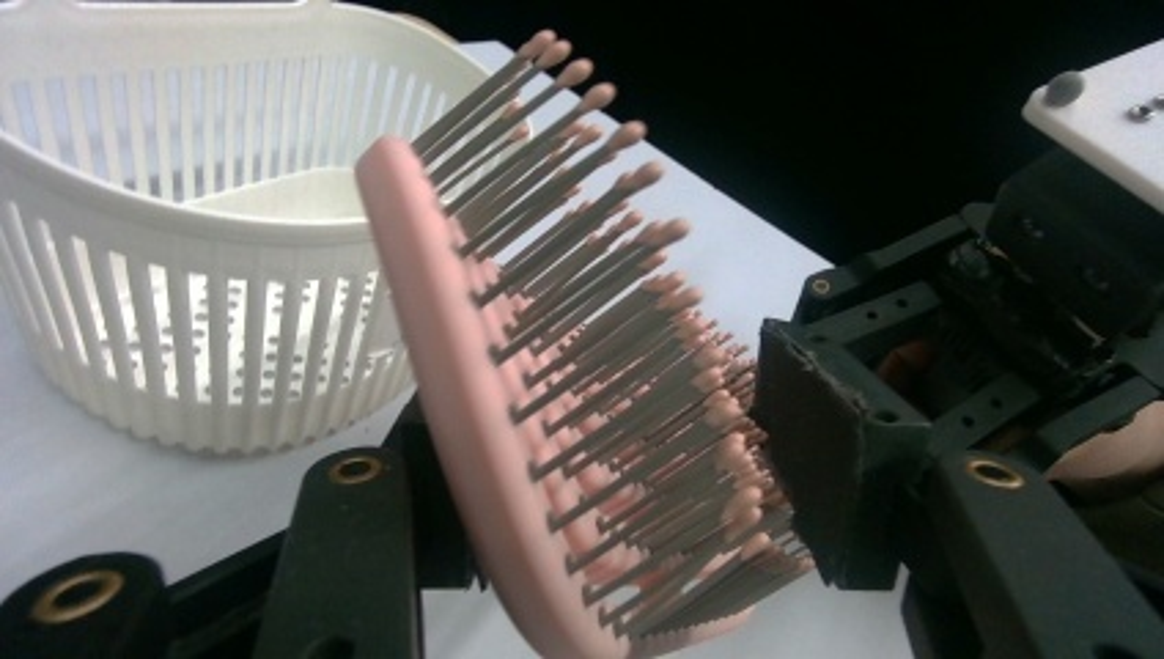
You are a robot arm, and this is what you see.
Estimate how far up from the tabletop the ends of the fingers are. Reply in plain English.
The tips are 12.2 centimetres up.
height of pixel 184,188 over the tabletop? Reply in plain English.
It's 3.7 centimetres up.
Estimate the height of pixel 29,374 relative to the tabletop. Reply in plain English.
It's 0.0 centimetres up.
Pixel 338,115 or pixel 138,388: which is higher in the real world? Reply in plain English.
It's pixel 338,115.
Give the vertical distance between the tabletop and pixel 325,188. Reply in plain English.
It's 2.6 centimetres up.
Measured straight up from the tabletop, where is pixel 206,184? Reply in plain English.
It's 3.7 centimetres up.
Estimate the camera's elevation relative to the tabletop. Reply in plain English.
The camera is at 19.5 centimetres.
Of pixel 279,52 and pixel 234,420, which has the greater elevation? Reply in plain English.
Pixel 279,52 is higher.
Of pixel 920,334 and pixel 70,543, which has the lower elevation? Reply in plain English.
It's pixel 70,543.
